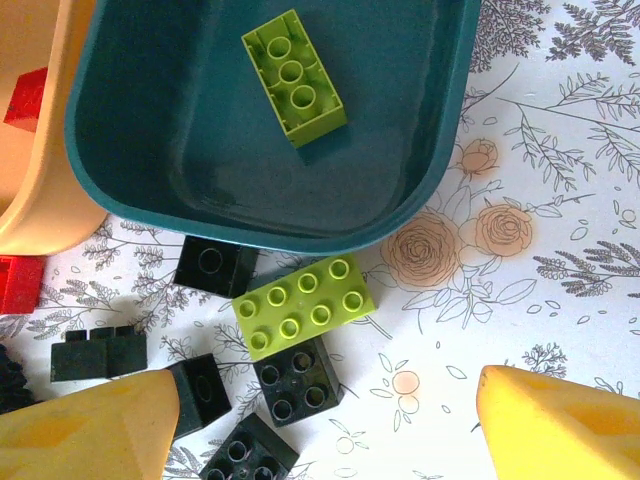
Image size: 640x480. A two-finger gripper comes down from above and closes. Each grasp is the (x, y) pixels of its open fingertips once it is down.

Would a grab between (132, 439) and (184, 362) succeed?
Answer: No

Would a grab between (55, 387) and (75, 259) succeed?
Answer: No

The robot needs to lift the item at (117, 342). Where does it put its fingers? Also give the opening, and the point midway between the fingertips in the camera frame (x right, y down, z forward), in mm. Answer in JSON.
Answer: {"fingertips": [[108, 394], [109, 305]], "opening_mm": 47, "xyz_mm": [-115, 59, 207]}

